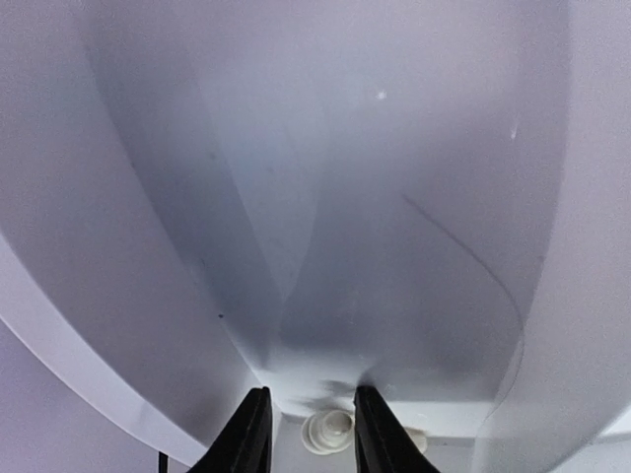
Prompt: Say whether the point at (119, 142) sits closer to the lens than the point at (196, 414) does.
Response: Yes.

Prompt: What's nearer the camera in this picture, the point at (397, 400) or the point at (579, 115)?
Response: point at (579, 115)

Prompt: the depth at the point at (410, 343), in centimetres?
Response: 7.2

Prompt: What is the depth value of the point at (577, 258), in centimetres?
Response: 4.4

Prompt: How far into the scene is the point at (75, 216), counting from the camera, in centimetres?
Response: 5.2

